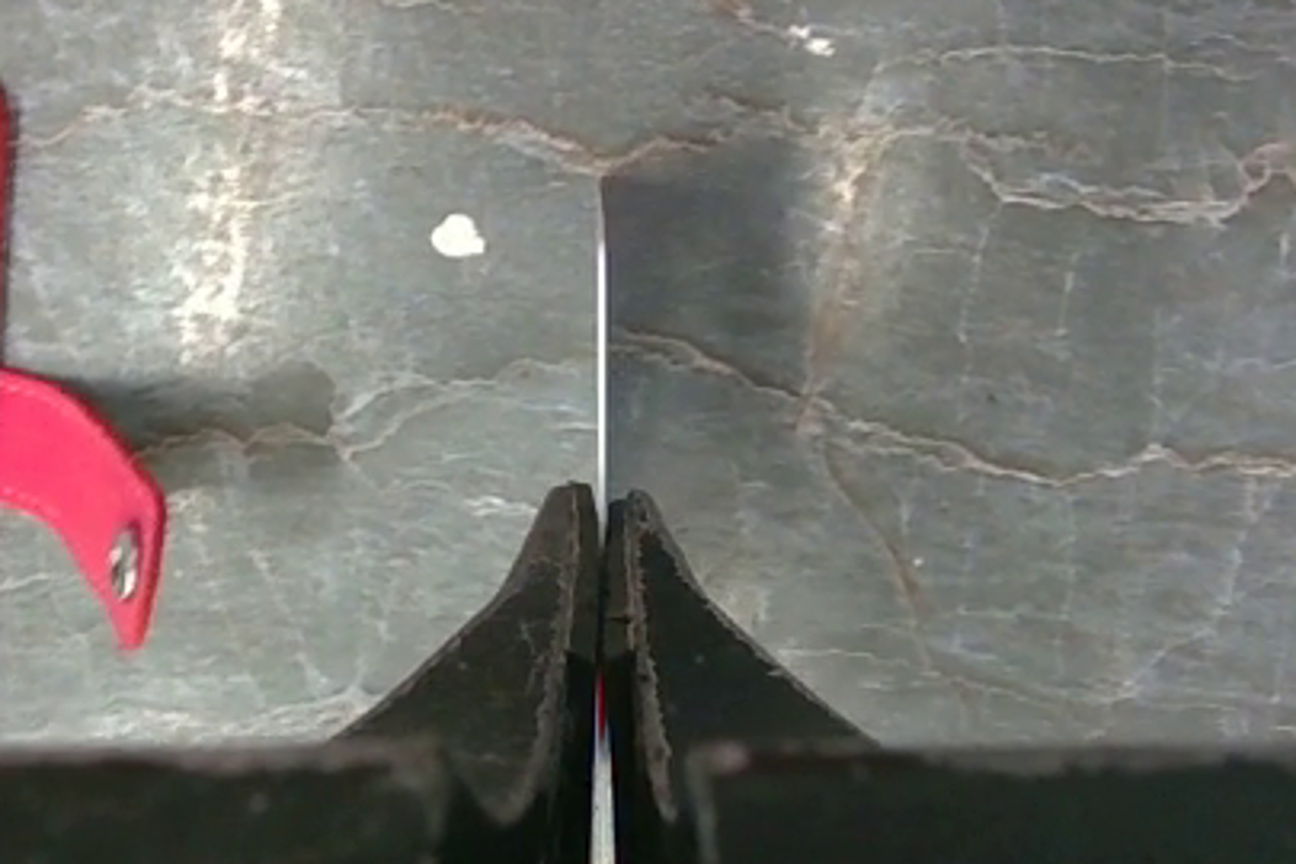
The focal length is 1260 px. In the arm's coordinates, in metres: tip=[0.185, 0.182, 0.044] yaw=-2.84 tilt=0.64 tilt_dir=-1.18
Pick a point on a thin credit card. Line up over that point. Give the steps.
Thin credit card: pixel (600, 337)
Spot straight below the gripper: (618, 433)
Error right in the image ≈ -0.003 m
Error up in the image ≈ 0.014 m
Image right, in the arm's axes = (cos(yaw), sin(yaw)) = (cos(-2.84), sin(-2.84)) = (-0.955, -0.297)
Image up, in the arm's axes = (-sin(yaw), cos(yaw)) = (0.297, -0.955)
Move = error right * image right + error up * image up = -0.003 * (-0.955, -0.297) + 0.014 * (0.297, -0.955) = (0.007, -0.012) m
Target = tip + move = (0.185, 0.182) + (0.007, -0.012) = (0.192, 0.170) m
Distance to move = sqrt(0.007^2 + (-0.012)^2) = 0.014 m
Lined up to begin with (within 0.02 m)? 0.014 < 0.02, so yes
